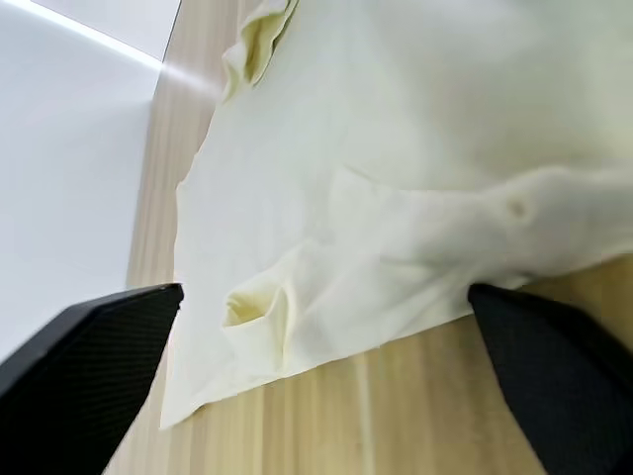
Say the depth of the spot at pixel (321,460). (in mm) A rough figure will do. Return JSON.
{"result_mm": 145}
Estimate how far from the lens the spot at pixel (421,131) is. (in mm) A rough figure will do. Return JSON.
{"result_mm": 136}
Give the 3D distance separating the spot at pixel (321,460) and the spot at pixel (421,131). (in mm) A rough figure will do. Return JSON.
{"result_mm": 163}
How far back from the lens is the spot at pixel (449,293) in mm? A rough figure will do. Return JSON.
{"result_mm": 99}
